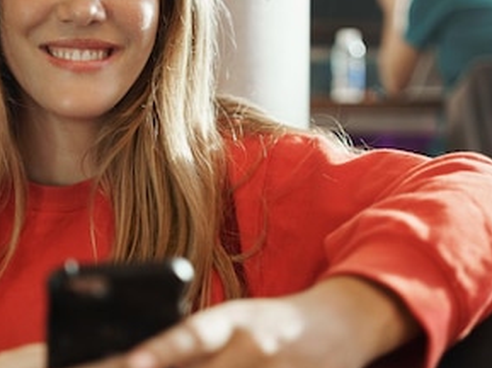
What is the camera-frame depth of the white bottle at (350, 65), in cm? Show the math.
Opposite edges: (349, 27), (348, 103)
Actual span across the line of sight ~ 25.4 cm
Span in the image = sqrt((349 - 348)**2 + (103 - 27)**2) = 76 px
Focal length ~ 1110 px
Depth = focal length * actual span / span in the image = 1110 * 25.4 / 76 = 371.0 cm
